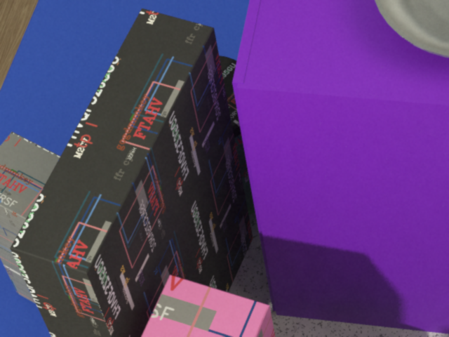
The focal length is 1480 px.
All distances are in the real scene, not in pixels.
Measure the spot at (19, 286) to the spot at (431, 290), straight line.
About 34 cm
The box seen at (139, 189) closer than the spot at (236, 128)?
Yes
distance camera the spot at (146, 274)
About 102 cm
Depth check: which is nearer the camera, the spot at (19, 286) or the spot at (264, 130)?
The spot at (264, 130)
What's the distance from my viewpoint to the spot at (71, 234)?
About 93 cm
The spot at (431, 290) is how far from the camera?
About 112 cm
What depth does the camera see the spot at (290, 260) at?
About 112 cm
